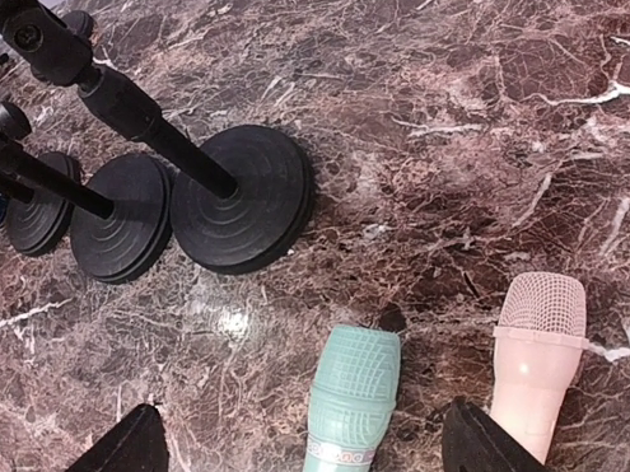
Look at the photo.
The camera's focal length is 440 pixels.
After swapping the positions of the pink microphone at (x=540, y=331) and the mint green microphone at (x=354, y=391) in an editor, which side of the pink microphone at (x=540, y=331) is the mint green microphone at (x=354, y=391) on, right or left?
right
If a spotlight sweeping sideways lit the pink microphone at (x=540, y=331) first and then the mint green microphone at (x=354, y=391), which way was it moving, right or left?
left
